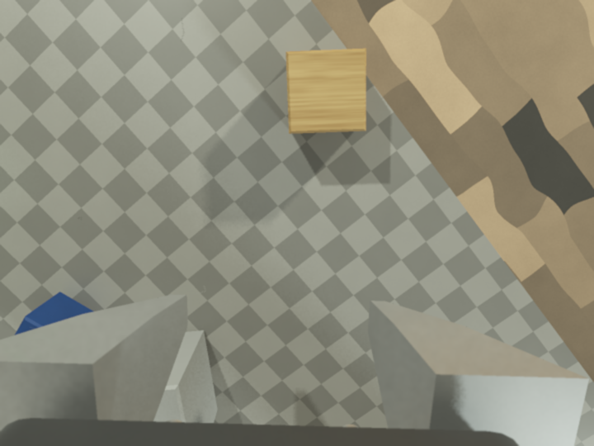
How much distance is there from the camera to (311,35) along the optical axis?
0.220m

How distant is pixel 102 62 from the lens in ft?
0.735

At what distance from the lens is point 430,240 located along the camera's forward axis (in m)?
0.246

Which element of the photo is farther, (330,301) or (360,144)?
(330,301)

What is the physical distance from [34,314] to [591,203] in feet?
1.064

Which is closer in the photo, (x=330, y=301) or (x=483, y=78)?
(x=483, y=78)

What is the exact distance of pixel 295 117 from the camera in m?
0.194

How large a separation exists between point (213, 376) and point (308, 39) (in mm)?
214

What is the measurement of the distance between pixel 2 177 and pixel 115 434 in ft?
0.744

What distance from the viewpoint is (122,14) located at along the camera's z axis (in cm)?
21.8

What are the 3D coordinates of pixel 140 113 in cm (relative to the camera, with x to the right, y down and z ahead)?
(-8.8, -6.1, 23.0)

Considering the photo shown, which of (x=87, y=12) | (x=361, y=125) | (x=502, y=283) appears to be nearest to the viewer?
(x=361, y=125)

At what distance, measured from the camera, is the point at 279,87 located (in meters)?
0.226

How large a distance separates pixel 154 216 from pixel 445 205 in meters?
0.172

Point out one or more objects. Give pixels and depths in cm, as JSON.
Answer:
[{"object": "block", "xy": [327, 90], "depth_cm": 19.1}]

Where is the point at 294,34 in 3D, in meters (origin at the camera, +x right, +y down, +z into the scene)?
(-0.002, -0.101, 0.220)

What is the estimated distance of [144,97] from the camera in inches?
8.99

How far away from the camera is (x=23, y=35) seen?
22.1cm
